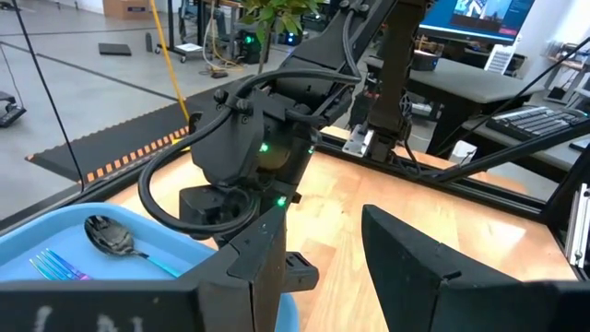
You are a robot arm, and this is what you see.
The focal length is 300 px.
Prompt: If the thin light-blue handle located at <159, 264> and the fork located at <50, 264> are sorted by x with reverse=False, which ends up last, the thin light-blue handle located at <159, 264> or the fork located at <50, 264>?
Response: the thin light-blue handle

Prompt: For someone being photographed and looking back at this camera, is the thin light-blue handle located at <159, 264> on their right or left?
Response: right

